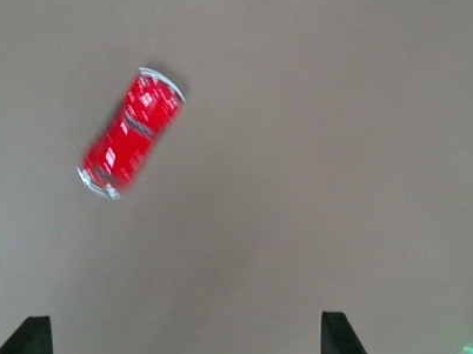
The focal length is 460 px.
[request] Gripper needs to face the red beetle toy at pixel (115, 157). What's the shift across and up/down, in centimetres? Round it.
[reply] 8 left, 4 up
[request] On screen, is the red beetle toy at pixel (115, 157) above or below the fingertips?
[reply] above
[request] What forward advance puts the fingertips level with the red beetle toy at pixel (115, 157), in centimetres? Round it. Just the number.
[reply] 23
